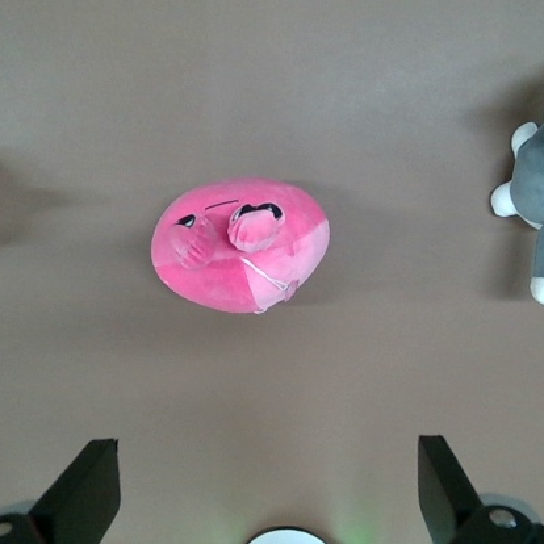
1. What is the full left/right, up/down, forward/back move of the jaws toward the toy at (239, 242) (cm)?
4.1 to the left, 4.3 up, 28.5 forward
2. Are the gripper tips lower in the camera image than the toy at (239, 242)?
yes
